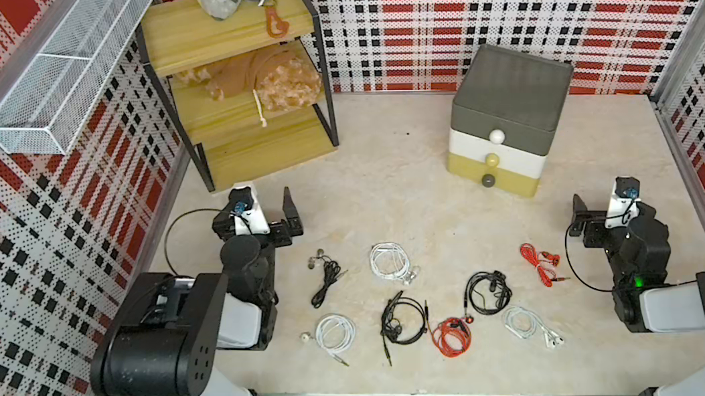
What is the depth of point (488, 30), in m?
1.154
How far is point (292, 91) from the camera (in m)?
0.881
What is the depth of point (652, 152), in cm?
114.5
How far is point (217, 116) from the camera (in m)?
0.965
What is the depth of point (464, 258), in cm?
96.5
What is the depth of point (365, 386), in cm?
82.0
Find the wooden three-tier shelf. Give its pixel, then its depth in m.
(253, 98), 0.955 m
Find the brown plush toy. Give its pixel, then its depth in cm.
(279, 79), 89.8 cm
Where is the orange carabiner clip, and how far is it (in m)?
(276, 29), 0.868 m
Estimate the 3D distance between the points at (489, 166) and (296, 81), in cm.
40.9
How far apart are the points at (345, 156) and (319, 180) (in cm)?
8.1
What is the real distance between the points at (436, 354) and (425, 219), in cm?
26.9
